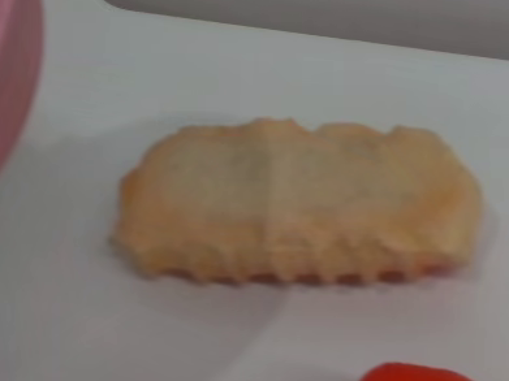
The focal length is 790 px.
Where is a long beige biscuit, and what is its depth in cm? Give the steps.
Position in the image: (259, 199)
Endpoints: (121, 200), (481, 200)
Size in pixels = 481 - 121 = 360 px
Actual size ≈ 13.7 cm
Depth = focal length * actual size / size in pixels = 790 * 13.7 / 360 = 30.1 cm
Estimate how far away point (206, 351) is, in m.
0.282
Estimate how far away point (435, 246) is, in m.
0.276
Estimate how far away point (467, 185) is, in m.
0.287
